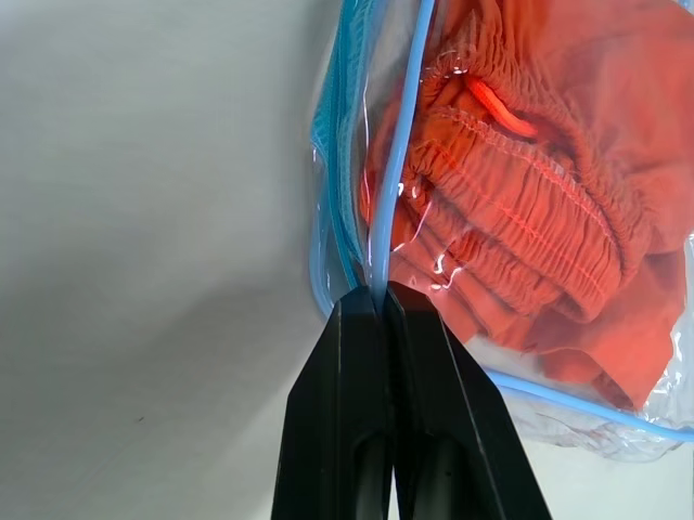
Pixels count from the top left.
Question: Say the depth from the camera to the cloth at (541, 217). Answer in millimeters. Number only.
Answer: 119

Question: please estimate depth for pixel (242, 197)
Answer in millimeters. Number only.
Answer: 112

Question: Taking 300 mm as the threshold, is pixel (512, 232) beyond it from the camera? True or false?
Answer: False.

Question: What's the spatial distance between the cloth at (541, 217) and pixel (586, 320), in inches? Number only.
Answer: 1.7

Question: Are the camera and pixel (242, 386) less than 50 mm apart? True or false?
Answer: False.

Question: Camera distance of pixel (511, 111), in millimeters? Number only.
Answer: 116

